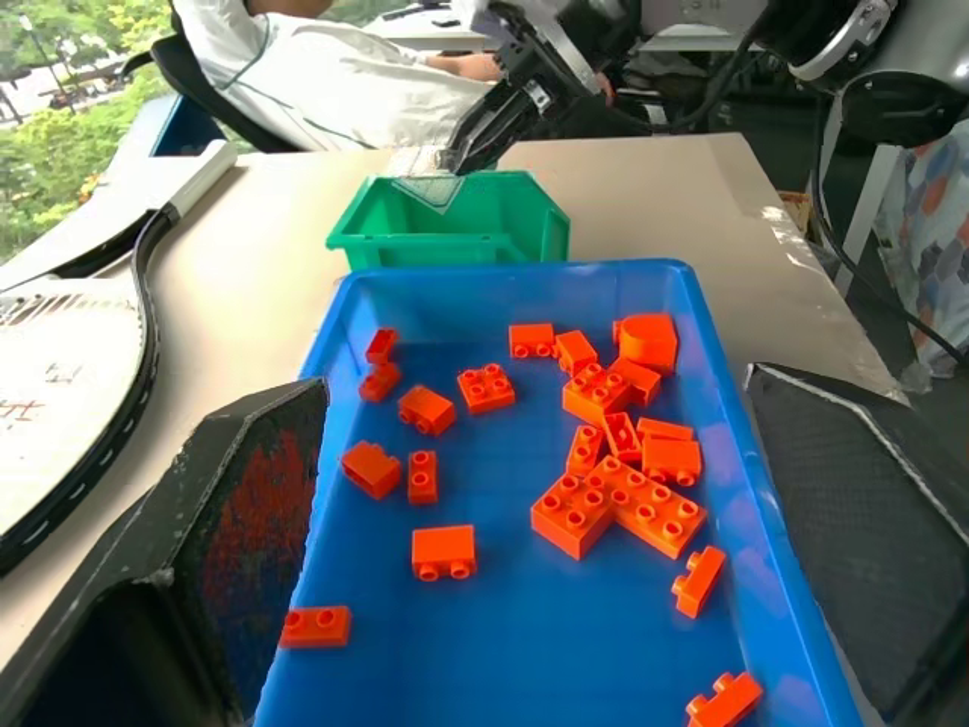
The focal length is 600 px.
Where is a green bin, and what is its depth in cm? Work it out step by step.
Position in the image: (500, 218)
Edge pixels: (337, 225), (564, 213)
Span in pixels = √((564 - 337)² + (225 - 213)²) = 227 px
True span ≈ 17.2 cm
Depth = focal length · true span / span in pixels = 600 · 17.2 / 227 = 45.5 cm
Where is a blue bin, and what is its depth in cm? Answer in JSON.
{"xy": [547, 639], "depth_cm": 25.5}
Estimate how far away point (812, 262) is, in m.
0.457
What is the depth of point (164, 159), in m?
0.713
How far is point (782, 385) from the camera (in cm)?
9.0
